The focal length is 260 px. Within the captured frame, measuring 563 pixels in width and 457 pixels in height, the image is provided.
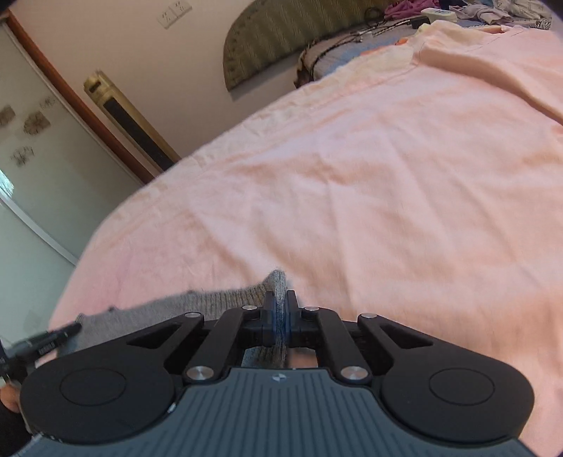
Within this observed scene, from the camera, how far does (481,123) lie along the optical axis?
0.159 metres

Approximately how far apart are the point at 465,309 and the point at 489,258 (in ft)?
0.106

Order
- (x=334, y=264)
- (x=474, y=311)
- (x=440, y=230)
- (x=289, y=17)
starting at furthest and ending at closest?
(x=289, y=17) → (x=334, y=264) → (x=440, y=230) → (x=474, y=311)

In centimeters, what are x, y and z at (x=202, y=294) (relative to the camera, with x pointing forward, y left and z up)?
(21.2, 6.5, -4.9)

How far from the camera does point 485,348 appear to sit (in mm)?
84

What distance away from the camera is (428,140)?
0.186 meters

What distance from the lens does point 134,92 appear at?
1089mm

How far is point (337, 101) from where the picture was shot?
1.082 feet

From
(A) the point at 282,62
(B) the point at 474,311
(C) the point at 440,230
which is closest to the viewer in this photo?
(B) the point at 474,311

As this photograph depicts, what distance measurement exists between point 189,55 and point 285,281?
4.210ft

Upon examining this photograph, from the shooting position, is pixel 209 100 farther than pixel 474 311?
Yes

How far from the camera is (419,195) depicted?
15.9cm

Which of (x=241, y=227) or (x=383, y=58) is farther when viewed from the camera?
(x=383, y=58)

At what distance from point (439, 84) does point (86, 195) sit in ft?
4.689

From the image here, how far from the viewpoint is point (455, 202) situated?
0.140m

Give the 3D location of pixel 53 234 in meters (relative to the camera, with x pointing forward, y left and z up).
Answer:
(0.810, 0.965, 0.008)

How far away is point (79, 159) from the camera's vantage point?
1066mm

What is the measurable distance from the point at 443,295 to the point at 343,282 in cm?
6.1

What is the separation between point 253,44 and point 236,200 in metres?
1.064

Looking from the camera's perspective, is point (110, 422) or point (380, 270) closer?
point (110, 422)

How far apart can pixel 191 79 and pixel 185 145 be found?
38.5cm

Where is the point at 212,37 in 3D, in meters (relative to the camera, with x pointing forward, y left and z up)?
(0.931, 0.312, 0.928)

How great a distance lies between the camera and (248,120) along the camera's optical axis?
0.501 m
